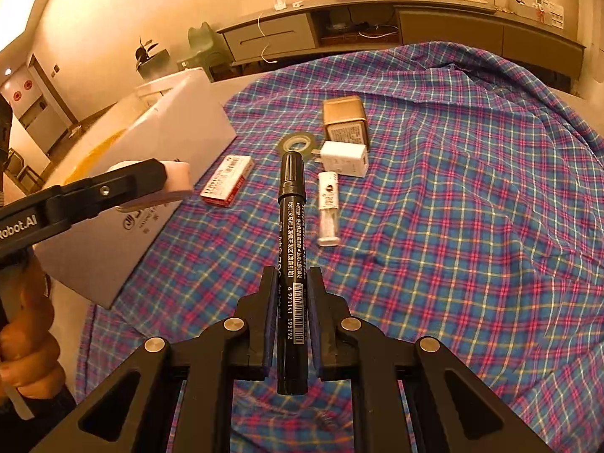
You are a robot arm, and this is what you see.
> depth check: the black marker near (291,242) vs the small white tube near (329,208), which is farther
The small white tube.
